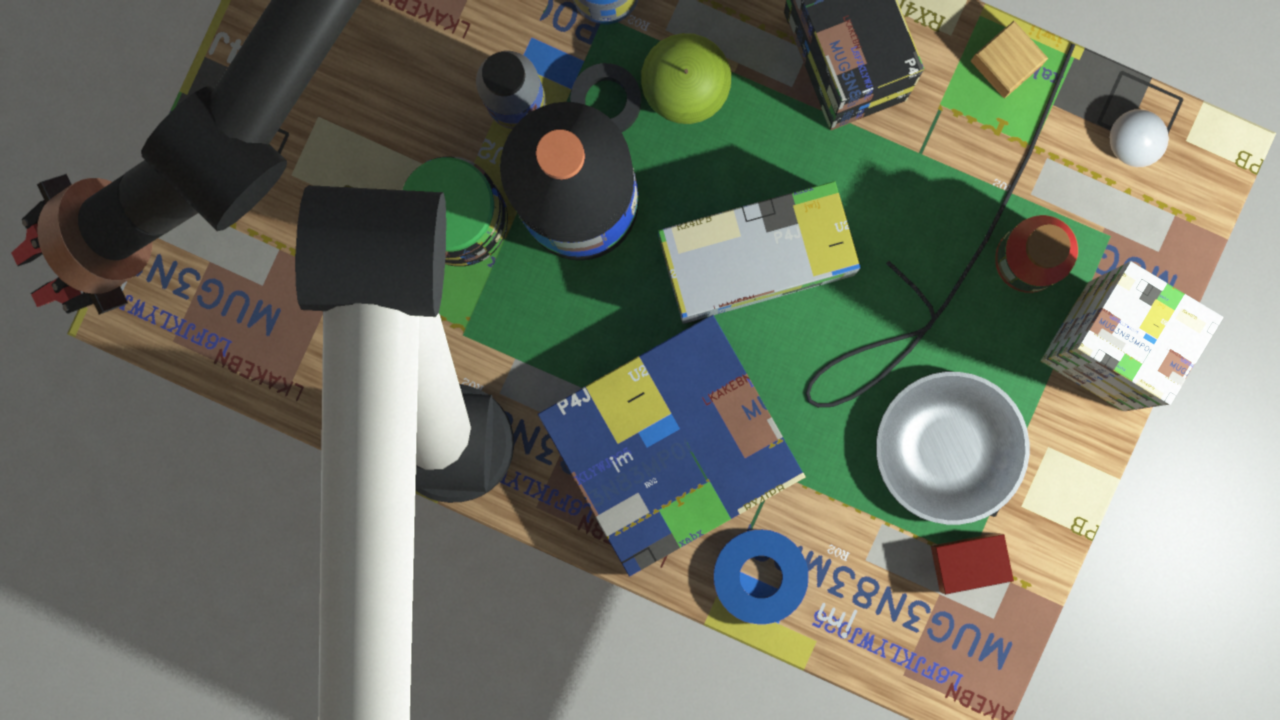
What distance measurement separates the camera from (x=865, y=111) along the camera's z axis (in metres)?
2.023

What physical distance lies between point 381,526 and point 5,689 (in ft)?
4.233

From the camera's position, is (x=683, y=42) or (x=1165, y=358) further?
(x=683, y=42)

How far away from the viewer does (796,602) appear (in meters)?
2.028

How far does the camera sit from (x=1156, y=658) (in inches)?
104.66

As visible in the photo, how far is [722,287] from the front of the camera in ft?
6.500

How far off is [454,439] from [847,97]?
364 millimetres

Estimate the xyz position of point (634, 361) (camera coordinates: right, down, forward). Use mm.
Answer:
(-4, 1, 2005)

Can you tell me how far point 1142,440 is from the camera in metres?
2.668

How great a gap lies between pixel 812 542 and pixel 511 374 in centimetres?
25.8

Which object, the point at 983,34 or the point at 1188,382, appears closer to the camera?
the point at 983,34

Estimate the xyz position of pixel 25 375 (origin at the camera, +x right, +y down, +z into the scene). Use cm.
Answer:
(-60.3, 1.5, 269.2)

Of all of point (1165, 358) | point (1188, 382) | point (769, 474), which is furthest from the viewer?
point (1188, 382)

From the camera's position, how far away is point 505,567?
2674mm

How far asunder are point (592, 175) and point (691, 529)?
12.96 inches

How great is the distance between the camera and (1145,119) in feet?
6.620

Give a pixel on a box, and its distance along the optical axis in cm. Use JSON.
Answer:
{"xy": [671, 445], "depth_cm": 200.1}

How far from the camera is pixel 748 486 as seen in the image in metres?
1.999
